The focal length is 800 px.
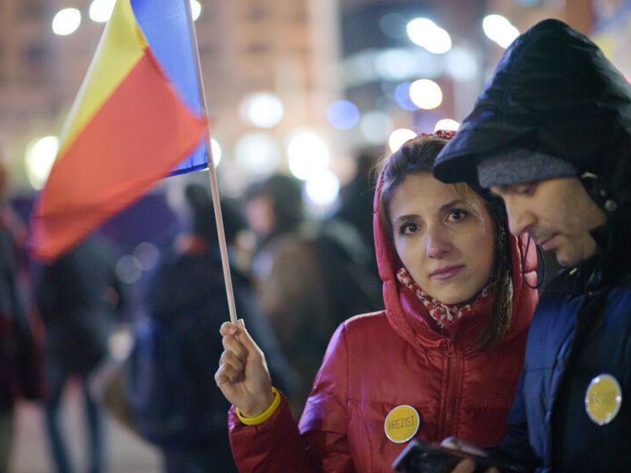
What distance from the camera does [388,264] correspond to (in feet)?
8.43

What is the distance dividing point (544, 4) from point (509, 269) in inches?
342

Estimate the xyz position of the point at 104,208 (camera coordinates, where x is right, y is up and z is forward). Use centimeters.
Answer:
(-73, 10, 275)

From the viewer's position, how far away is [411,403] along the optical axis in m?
2.42

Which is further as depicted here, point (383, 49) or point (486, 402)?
point (383, 49)

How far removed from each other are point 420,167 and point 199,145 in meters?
0.76

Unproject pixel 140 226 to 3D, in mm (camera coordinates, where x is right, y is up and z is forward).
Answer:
(-3728, 214, 16941)

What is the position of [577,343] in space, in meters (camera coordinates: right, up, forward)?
(0.65, -0.26, 1.97)

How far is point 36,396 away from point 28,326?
21.4 inches

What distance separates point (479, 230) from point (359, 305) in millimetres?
3806

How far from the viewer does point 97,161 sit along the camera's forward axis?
9.02 feet

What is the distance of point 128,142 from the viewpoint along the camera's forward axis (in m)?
2.75

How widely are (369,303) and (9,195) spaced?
3052mm

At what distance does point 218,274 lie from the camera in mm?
4847

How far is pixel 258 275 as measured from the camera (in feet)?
24.9

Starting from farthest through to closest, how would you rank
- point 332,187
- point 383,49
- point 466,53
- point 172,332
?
point 383,49, point 332,187, point 466,53, point 172,332

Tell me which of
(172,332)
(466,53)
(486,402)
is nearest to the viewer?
(486,402)

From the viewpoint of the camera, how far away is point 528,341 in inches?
86.3

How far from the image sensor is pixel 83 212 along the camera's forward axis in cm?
277

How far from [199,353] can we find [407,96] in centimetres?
2310

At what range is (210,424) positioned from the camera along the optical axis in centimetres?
459

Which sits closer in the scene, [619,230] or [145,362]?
[619,230]

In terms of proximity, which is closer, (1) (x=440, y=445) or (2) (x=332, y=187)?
(1) (x=440, y=445)
